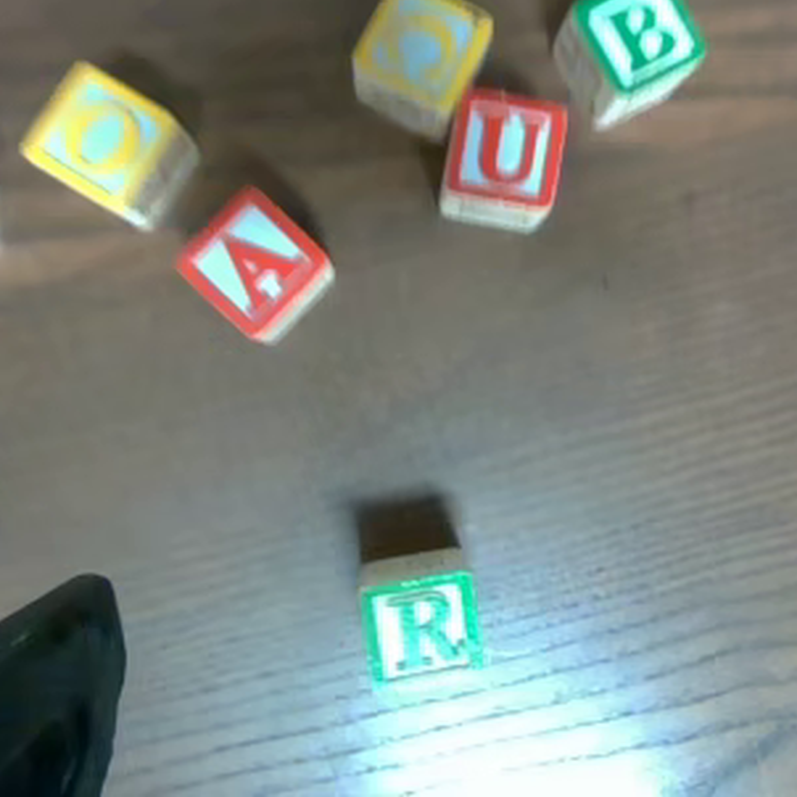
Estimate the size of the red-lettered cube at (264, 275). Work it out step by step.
Real size ~ 3.4 cm
Edge pixels: (211, 221), (302, 313)
Size in the image = sqrt((302 - 211)**2 + (313 - 221)**2) = 129 px
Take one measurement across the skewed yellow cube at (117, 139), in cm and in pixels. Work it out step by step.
Real size ~ 3.0 cm
Edge pixels: (84, 193), (145, 97)
Size in the image = sqrt((145 - 84)**2 + (193 - 97)**2) = 114 px
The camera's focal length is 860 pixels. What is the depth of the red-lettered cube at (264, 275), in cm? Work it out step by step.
Distance from the camera = focal length * real size / size in the image = 860 * 3.4 / 129 = 22.7 cm
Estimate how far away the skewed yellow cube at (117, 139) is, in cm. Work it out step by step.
Distance from the camera = focal length * real size / size in the image = 860 * 3.0 / 114 = 22.6 cm
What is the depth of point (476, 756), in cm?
25.2
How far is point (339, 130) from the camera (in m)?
0.260
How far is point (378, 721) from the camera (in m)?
0.250
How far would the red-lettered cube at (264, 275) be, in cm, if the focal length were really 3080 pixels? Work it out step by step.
Distance from the camera = focal length * real size / size in the image = 3080 * 3.4 / 129 = 81.2 cm
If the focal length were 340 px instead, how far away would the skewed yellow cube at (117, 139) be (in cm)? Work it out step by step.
Distance from the camera = focal length * real size / size in the image = 340 * 3.0 / 114 = 8.9 cm
